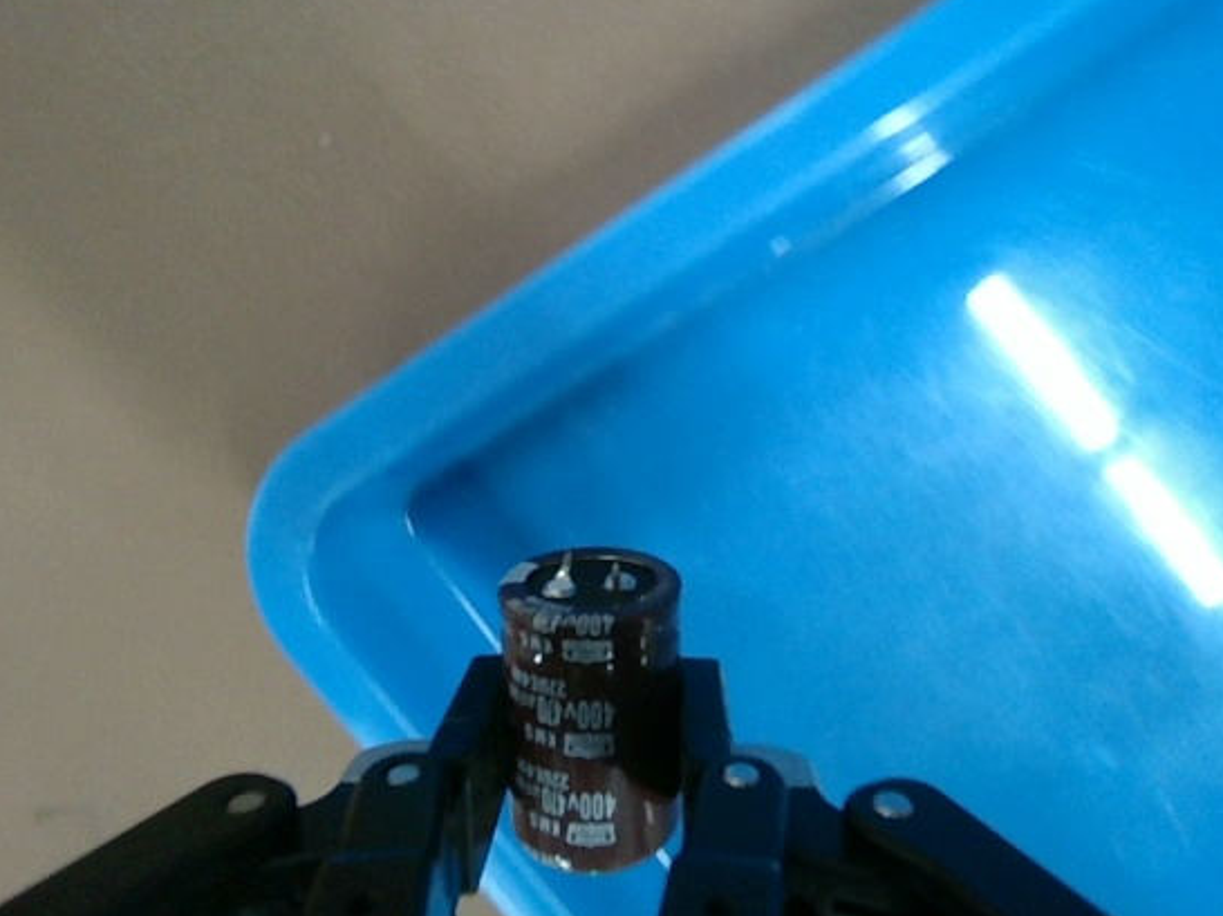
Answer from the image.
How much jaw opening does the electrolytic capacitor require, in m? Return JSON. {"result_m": 0.027}
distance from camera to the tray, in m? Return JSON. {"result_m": 0.185}
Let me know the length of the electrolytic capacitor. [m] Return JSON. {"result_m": 0.051}
